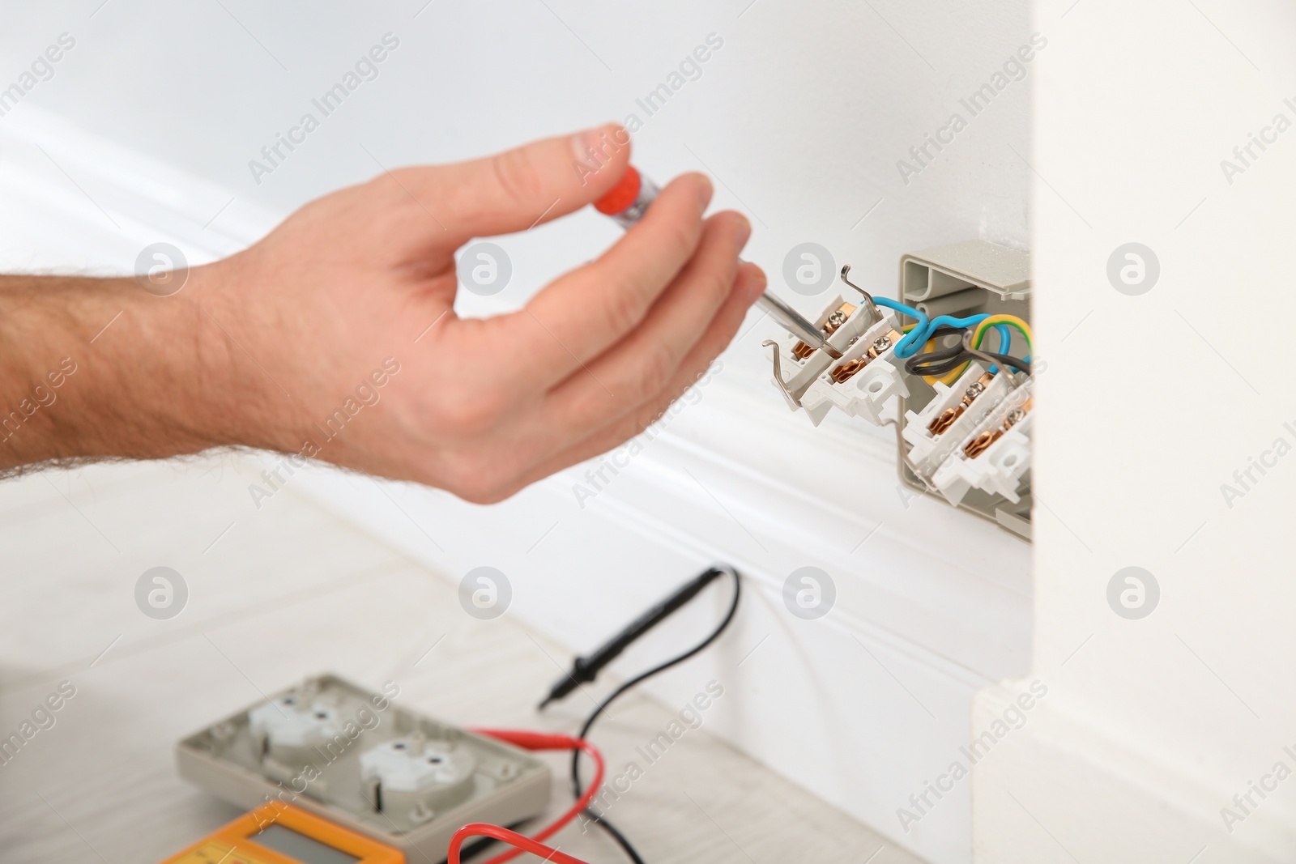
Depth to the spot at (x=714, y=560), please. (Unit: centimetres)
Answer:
64.2 centimetres
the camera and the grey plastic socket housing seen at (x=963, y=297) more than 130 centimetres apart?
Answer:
no
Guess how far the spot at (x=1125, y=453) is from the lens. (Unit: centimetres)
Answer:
41.3 centimetres
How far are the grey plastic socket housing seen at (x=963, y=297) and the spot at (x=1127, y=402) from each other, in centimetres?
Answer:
11.3 centimetres
